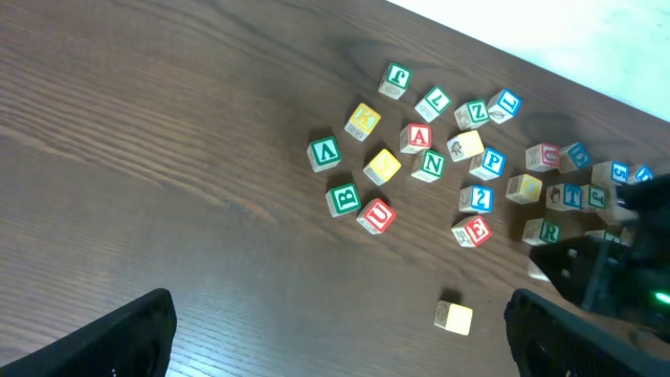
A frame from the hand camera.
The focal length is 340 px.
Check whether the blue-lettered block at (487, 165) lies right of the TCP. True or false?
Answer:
true
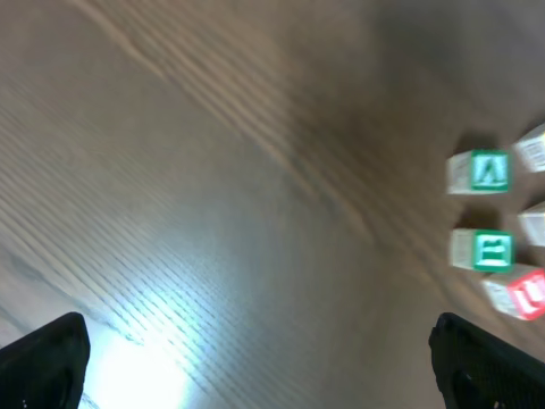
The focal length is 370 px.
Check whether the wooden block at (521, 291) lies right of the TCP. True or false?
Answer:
true
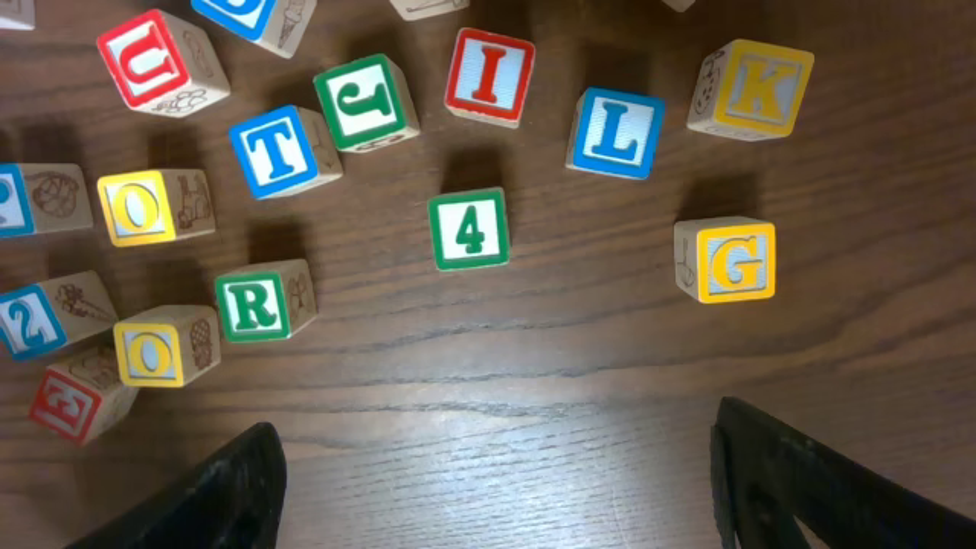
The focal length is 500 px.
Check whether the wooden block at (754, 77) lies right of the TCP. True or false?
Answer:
true
